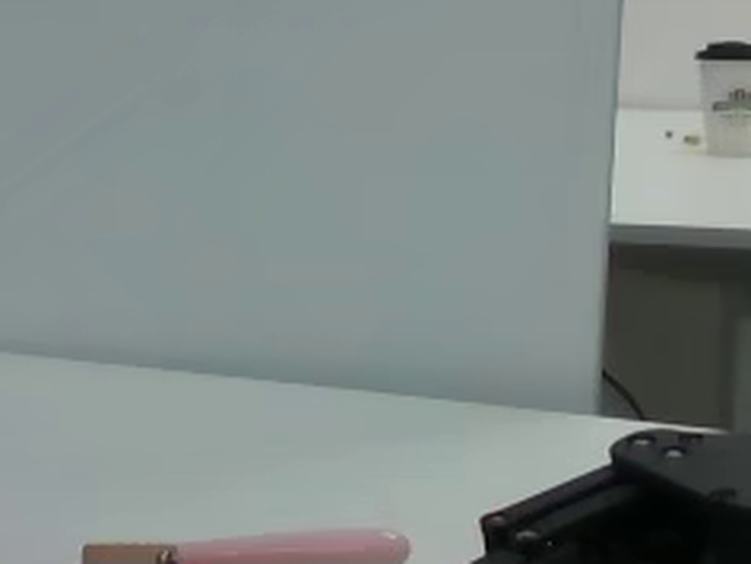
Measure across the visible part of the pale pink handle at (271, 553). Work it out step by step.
Real size ≈ 6.3 cm
Edge pixels: (176, 558), (407, 547)
Apparent size = √((407 − 176)² + (558 − 547)²) = 231 px
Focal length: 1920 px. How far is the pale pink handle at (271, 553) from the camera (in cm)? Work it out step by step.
Depth = focal length × real size / apparent size = 1920 × 6.3 / 231 = 52.4 cm
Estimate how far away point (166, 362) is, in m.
0.87
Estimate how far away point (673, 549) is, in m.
0.38
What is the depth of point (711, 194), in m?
2.02
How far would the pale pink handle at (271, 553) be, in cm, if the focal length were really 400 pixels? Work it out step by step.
Depth = focal length × real size / apparent size = 400 × 6.3 / 231 = 10.9 cm
